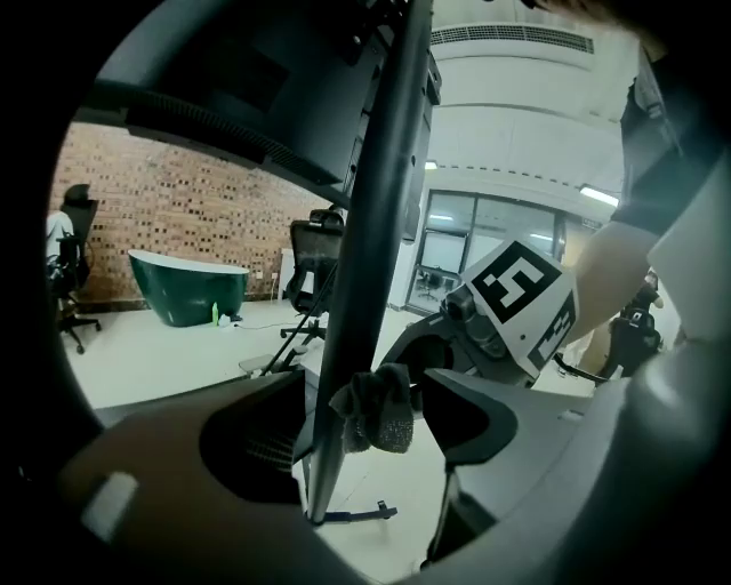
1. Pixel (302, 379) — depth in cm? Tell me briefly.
It's about 8 centimeters away.
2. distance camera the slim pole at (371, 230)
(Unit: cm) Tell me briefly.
Maybe 13 centimeters.
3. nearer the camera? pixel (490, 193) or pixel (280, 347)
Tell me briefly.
pixel (280, 347)
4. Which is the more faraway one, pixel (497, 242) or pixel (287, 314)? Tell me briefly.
The farther one is pixel (497, 242).
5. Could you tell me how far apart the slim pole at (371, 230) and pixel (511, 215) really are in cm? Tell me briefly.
Approximately 402 centimeters.
